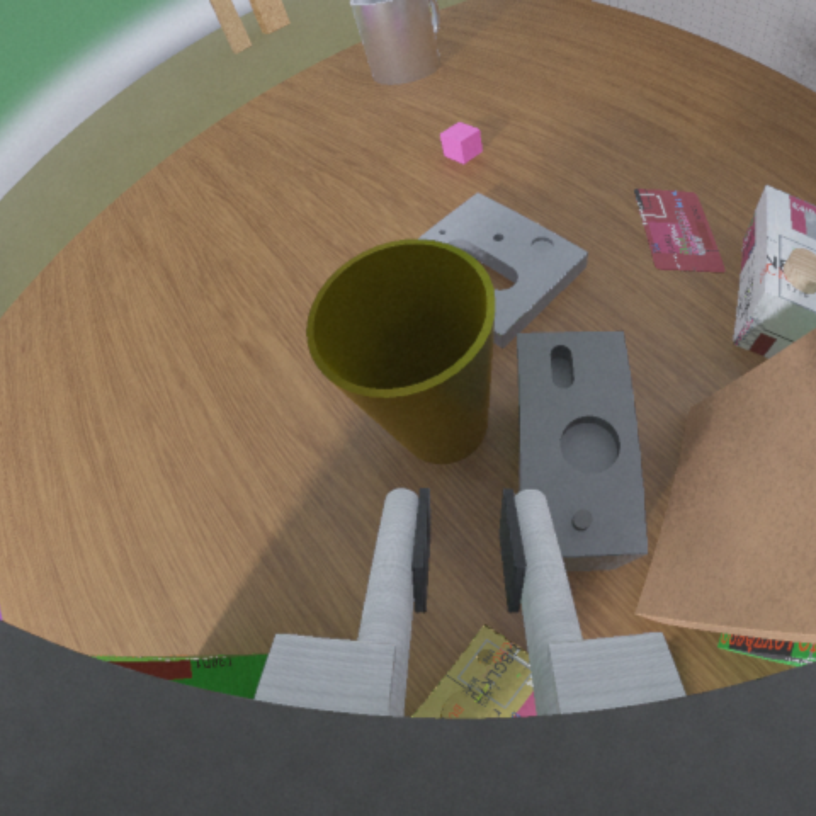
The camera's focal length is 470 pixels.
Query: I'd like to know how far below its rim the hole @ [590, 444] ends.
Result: about 0.7 cm
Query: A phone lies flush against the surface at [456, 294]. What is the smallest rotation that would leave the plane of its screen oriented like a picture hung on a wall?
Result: about 6 deg
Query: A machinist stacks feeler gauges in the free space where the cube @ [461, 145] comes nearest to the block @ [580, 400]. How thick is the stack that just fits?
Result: about 22.5 cm
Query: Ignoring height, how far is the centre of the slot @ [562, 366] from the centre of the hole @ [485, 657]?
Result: about 12.5 cm
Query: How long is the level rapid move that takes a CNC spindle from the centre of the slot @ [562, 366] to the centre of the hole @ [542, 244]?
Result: about 12.2 cm
